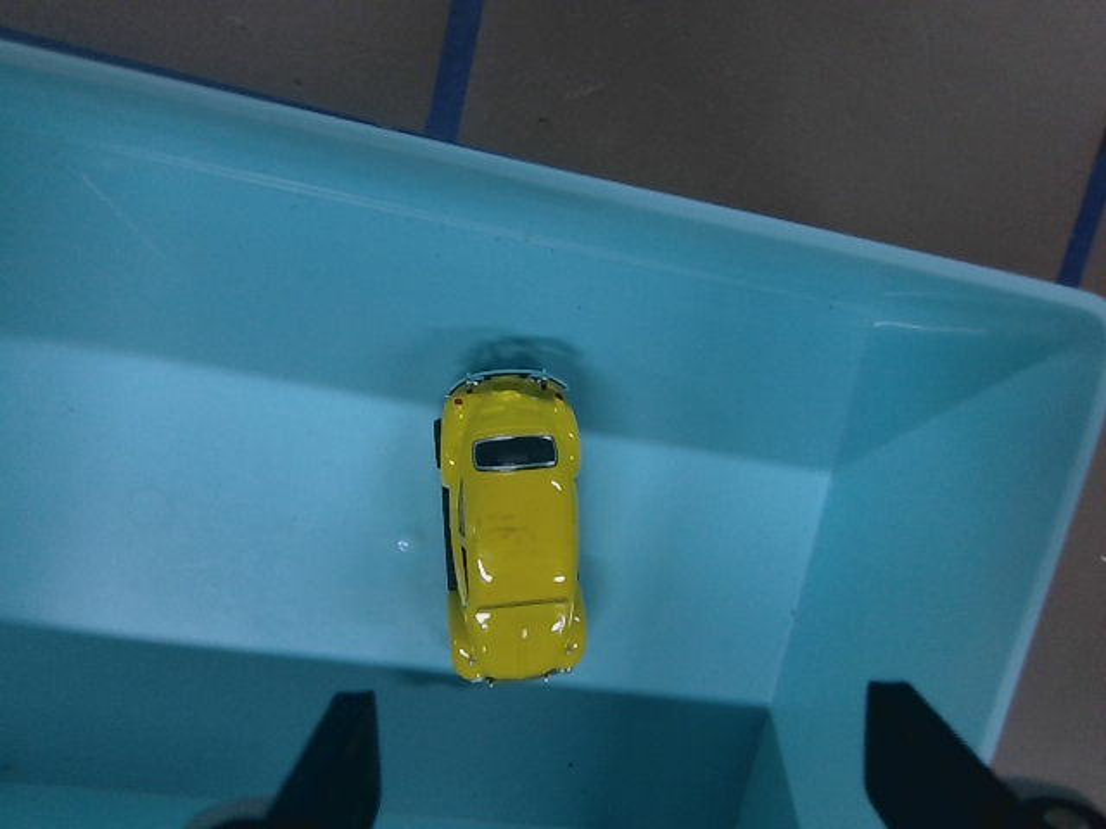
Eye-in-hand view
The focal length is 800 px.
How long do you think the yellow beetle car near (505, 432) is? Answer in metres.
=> About 0.10 m, I think.
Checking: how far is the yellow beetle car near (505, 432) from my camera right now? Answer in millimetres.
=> It's 246 mm away.
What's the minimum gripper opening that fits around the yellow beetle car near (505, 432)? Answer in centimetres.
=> Just about 4 cm.
